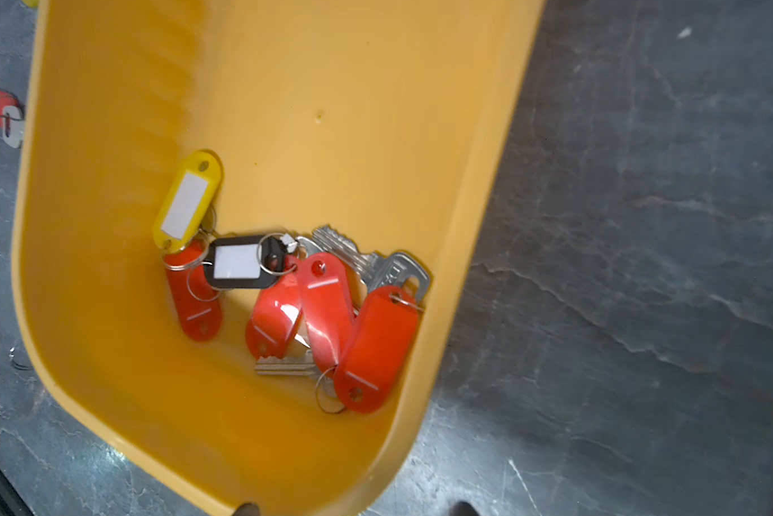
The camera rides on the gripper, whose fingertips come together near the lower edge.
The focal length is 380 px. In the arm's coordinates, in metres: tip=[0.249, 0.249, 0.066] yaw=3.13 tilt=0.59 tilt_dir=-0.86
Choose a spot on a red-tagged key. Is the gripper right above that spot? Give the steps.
Red-tagged key: at (386, 323)
Going straight down, the gripper lands at: (358, 512)
Gap right in the picture ≈ -0.011 m, after correcting for the viewing angle (in raw pixels, the point is right of the landing spot)
Gap up in the picture ≈ 0.040 m
Picture right, in the arm's axes = (cos(yaw), sin(yaw)) = (cos(3.13), sin(3.13)) = (-1.000, 0.012)
Picture up, in the arm's axes = (-sin(yaw), cos(yaw)) = (-0.012, -1.000)
Move = gap right × picture right + gap up × picture up = -0.011 × (-1.000, 0.012) + 0.040 × (-0.012, -1.000) = (0.011, -0.040) m
Goal = tip + move = (0.249, 0.249) + (0.011, -0.040) = (0.260, 0.209) m
Length of the move = √(0.011² + (-0.040)²) = 0.041 m
Lined up (within 0.02 m)? 0.041 ≥ 0.02, so no
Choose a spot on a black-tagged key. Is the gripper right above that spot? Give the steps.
Black-tagged key: at (232, 268)
Going straight down, the gripper lands at: (358, 512)
Gap right in the picture ≈ -0.084 m
Gap up in the picture ≈ 0.059 m
Picture right, in the arm's axes = (cos(yaw), sin(yaw)) = (cos(3.13), sin(3.13)) = (-1.000, 0.012)
Picture up, in the arm's axes = (-sin(yaw), cos(yaw)) = (-0.012, -1.000)
Move = gap right × picture right + gap up × picture up = -0.084 × (-1.000, 0.012) + 0.059 × (-0.012, -1.000) = (0.083, -0.060) m
Goal = tip + move = (0.249, 0.249) + (0.083, -0.060) = (0.332, 0.189) m
Length of the move = √(0.083² + (-0.060)²) = 0.102 m
Lined up (within 0.02 m)? 0.102 ≥ 0.02, so no
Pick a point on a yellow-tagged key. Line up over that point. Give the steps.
Yellow-tagged key: at (198, 179)
Going straight down, the gripper lands at: (358, 512)
Gap right in the picture ≈ -0.104 m
Gap up in the picture ≈ 0.099 m
Picture right, in the arm's axes = (cos(yaw), sin(yaw)) = (cos(3.13), sin(3.13)) = (-1.000, 0.012)
Picture up, in the arm's axes = (-sin(yaw), cos(yaw)) = (-0.012, -1.000)
Move = gap right × picture right + gap up × picture up = -0.104 × (-1.000, 0.012) + 0.099 × (-0.012, -1.000) = (0.103, -0.100) m
Goal = tip + move = (0.249, 0.249) + (0.103, -0.100) = (0.352, 0.149) m
Length of the move = √(0.103² + (-0.100)²) = 0.144 m
Lined up before moving (within 0.02 m)? 0.144 ≥ 0.02, so no
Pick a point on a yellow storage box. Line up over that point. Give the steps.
Yellow storage box: at (341, 76)
Going straight down, the gripper lands at: (358, 512)
Gap right in the picture ≈ -0.033 m
Gap up in the picture ≈ 0.132 m
Picture right, in the arm's axes = (cos(yaw), sin(yaw)) = (cos(3.13), sin(3.13)) = (-1.000, 0.012)
Picture up, in the arm's axes = (-sin(yaw), cos(yaw)) = (-0.012, -1.000)
Move = gap right × picture right + gap up × picture up = -0.033 × (-1.000, 0.012) + 0.132 × (-0.012, -1.000) = (0.031, -0.132) m
Goal = tip + move = (0.249, 0.249) + (0.031, -0.132) = (0.280, 0.117) m
Length of the move = √(0.031² + (-0.132)²) = 0.136 m
Lined up before moving (within 0.02 m)? 0.136 ≥ 0.02, so no
